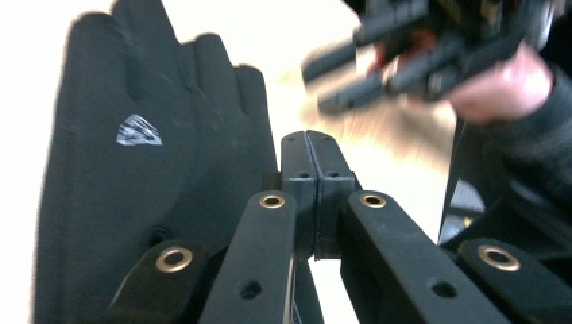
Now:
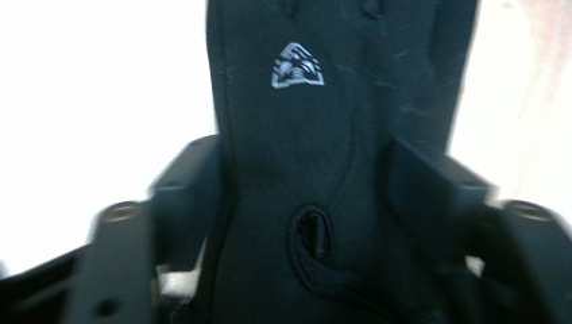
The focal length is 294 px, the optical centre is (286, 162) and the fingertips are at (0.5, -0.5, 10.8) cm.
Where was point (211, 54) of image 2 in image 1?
[60, 116]
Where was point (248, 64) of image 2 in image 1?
[96, 125]
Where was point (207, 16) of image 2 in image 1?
[59, 89]
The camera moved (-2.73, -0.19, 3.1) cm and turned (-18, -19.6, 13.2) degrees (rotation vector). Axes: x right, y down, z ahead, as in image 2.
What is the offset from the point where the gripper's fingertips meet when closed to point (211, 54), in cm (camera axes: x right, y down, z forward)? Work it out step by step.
Same point in image 1: (60, 116)
Lens distortion: small
Without the rotation = (60, 116) rotated by (18, 19.6, -13.2) degrees = (168, 70)
Parallax in x = 168 - 211 = -43 px
Pixels from centre = 168 - 286 = -118 px
Depth = (focal length * move right - pixels from centre * move ahead) / parallax = (294 * (-2.73) - (-118) * 3.1) / (-43) = (-802.62 - (-365.8)) / (-43) = -436.82 / (-43) = 10.2 cm
Right of the camera = (x - centre x) * depth / focal length = (211 - 286) * 10.2 / 294 = -2.6 cm
Down from the camera = (y - centre y) * depth / focal length = (54 - 162) * 10.2 / 294 = -3.7 cm
From the fingertips = (right, down, depth) - fingertips = (-2.6, -3.7, 10.2) - (0.5, -0.5, 10.8) = (-3.1, -3.2, -0.6) cm
Between the fingers? no
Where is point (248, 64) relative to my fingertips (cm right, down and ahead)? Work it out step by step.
Same point in image 1: (96, 125)
Lens distortion: small
Without the rotation = (96, 125) rotated by (18, 19.6, -13.2) degrees = (196, 69)
Parallax in x = 196 - 248 = -52 px
Pixels from centre = 196 - 286 = -90 px
Depth = (focal length * move right - pixels from centre * move ahead) / parallax = (294 * (-2.73) - (-90) * 3.1) / (-52) = (-802.62 - (-279)) / (-52) = -523.62 / (-52) = 10.1 cm
Right of the camera = (x - centre x) * depth / focal length = (248 - 286) * 10.1 / 294 = -1.3 cm
Down from the camera = (y - centre y) * depth / focal length = (64 - 162) * 10.1 / 294 = -3.4 cm
From the fingertips = (right, down, depth) - fingertips = (-1.3, -3.4, 10.1) - (0.5, -0.5, 10.8) = (-1.8, -2.9, -0.7) cm
Between the fingers? no
